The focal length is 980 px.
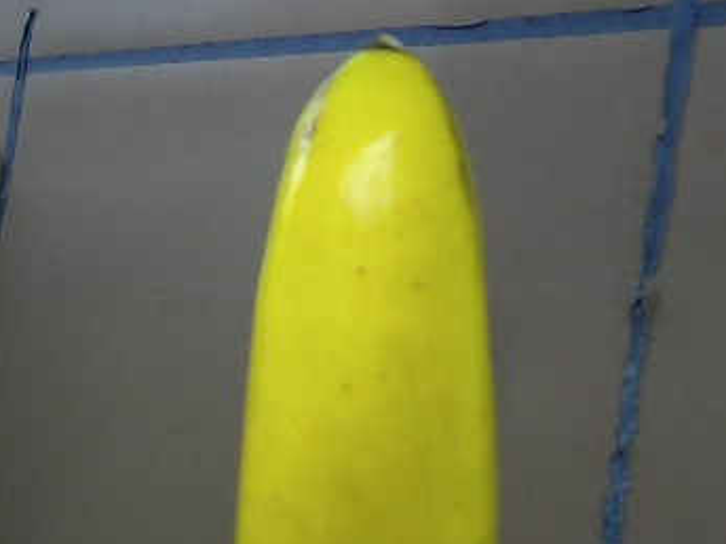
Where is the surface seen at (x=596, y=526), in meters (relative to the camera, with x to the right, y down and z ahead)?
(0.092, 0.101, 0.393)

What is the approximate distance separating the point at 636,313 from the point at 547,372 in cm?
4.2

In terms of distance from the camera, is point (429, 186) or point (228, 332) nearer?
point (429, 186)

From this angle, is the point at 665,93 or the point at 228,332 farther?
the point at 228,332

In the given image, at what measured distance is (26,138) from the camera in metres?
0.602

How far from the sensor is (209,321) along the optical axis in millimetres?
507

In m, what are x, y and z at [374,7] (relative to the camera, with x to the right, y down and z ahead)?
(0.005, -0.128, 0.484)

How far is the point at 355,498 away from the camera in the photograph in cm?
12.1

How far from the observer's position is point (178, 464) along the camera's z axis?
1.651ft

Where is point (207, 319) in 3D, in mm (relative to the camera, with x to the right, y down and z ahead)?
(-81, 25, 507)

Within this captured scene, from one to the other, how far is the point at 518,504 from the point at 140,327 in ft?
0.761

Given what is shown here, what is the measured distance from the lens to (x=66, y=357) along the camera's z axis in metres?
0.557

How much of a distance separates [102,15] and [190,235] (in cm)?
16.0

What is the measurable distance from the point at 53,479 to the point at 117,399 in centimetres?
6.7

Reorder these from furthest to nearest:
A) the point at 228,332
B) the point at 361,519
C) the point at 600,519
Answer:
the point at 228,332 → the point at 600,519 → the point at 361,519

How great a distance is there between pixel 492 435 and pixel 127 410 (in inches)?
16.78

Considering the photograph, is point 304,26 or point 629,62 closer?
point 629,62

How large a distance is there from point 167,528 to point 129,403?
73 mm

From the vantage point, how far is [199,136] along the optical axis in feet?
1.734

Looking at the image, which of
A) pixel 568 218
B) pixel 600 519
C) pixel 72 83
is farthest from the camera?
pixel 72 83

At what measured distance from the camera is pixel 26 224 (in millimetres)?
590

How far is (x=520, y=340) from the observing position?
420mm

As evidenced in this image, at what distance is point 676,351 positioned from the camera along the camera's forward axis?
0.389 metres
